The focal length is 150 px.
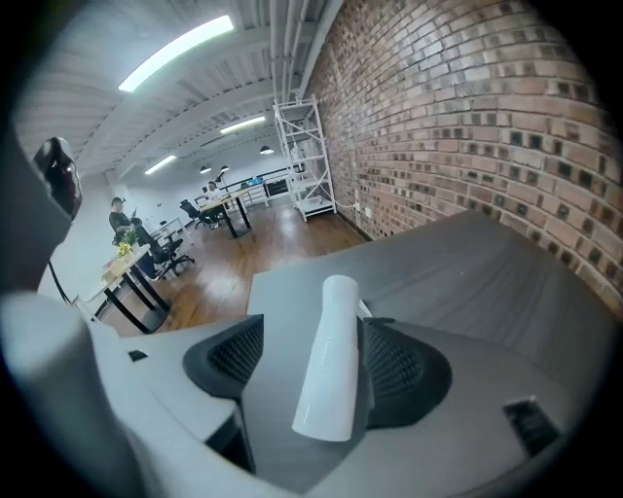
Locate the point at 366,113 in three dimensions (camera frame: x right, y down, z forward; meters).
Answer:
(0.446, -1.086, 0.913)

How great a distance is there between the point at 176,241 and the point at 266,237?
159.3 centimetres

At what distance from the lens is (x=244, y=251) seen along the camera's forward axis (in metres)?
2.213

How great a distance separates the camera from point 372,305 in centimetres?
22.0

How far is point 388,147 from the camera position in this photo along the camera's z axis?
862mm

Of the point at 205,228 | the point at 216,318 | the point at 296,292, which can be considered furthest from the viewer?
the point at 205,228

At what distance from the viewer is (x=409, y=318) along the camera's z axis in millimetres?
183

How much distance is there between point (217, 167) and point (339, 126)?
466.0cm

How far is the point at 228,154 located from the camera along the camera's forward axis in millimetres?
4090

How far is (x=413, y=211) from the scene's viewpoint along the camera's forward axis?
0.861m

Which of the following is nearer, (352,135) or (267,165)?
(352,135)

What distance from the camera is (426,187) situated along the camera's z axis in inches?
27.03

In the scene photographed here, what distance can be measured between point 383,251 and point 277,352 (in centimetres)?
30.1

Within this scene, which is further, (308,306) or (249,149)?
(249,149)

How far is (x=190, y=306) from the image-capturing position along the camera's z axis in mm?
1343

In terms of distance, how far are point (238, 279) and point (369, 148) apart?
6.392 ft

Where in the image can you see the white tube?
(332, 330)

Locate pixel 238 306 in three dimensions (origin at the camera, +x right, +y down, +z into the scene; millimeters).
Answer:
(-723, 600, 1281)
